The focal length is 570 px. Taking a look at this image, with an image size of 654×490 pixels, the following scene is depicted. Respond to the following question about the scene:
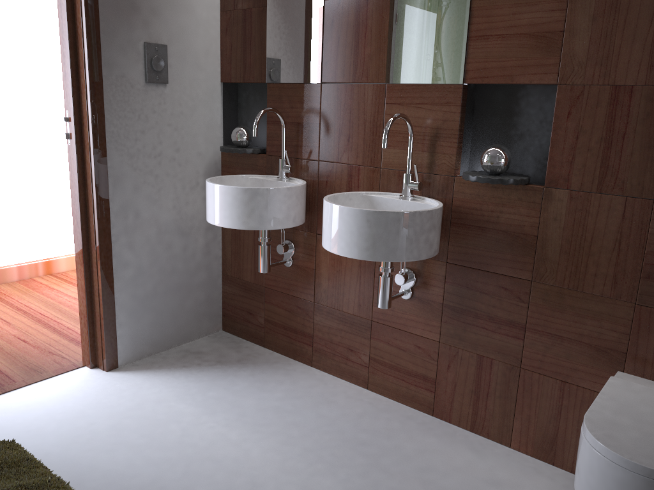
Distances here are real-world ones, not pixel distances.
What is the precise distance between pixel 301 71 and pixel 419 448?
5.13ft

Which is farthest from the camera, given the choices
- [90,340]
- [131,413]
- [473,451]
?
[90,340]

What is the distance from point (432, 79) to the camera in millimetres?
2006

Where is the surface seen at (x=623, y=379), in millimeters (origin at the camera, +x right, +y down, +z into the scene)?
(863, 394, 1652)

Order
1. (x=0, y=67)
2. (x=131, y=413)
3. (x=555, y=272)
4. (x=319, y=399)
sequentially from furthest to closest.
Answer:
(x=0, y=67), (x=319, y=399), (x=131, y=413), (x=555, y=272)

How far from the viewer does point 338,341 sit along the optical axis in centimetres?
250

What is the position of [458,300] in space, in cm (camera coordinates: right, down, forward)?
(48, 20, 209)

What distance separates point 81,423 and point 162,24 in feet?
5.41

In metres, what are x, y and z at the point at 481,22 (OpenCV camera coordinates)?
(0.51, -0.74, 1.87)

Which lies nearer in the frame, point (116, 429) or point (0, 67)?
point (116, 429)

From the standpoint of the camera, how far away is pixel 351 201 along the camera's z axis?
214 centimetres

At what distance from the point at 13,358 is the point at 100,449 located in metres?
0.93

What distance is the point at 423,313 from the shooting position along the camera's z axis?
2195 millimetres

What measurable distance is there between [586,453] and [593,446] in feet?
0.12

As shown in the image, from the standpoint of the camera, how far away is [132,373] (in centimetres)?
250

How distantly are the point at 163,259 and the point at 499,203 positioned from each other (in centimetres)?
154

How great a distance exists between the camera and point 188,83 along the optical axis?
8.44ft

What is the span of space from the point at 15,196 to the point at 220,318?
1.68 meters

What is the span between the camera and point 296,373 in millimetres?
2562

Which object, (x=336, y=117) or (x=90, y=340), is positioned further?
(x=90, y=340)

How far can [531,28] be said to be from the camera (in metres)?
1.77

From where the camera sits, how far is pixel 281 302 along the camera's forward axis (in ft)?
8.81

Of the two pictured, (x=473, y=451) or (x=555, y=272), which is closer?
(x=555, y=272)
